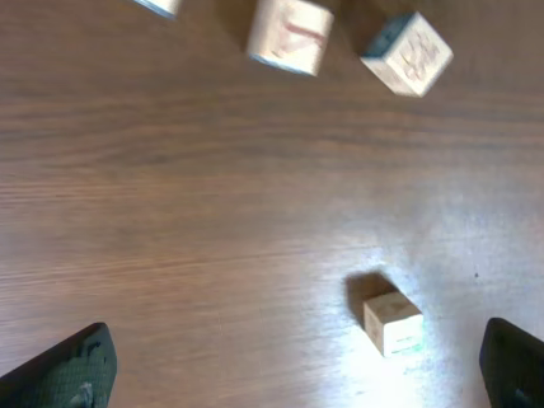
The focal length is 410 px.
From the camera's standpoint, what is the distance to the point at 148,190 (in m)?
0.23

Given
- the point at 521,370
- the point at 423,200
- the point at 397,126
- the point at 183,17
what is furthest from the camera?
the point at 423,200

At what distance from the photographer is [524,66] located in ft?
0.86

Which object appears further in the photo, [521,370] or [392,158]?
[392,158]

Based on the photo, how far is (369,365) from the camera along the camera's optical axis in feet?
1.02

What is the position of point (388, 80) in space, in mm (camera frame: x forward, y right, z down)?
(234, 67, -71)

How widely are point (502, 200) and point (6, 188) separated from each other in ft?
1.02

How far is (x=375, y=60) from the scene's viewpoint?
219 millimetres

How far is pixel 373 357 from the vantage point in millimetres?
309

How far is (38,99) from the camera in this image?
20.7 cm

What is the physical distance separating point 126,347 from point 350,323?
149 millimetres

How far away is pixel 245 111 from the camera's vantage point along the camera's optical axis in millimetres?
231

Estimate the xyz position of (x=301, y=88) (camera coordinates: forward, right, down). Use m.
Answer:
(0.234, 0.017, -0.066)

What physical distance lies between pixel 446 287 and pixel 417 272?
32 millimetres

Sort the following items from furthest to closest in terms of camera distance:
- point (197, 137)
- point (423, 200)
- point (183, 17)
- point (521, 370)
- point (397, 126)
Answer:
point (423, 200), point (397, 126), point (197, 137), point (183, 17), point (521, 370)

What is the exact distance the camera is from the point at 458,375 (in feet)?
1.11

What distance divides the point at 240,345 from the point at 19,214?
152 mm

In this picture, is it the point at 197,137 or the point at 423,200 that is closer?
the point at 197,137

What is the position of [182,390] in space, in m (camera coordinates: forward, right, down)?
(0.279, -0.059, 0.124)

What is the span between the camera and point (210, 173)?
9.35 inches

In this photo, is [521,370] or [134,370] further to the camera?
[134,370]

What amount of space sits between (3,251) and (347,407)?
0.849ft

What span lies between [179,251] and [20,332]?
0.10 meters
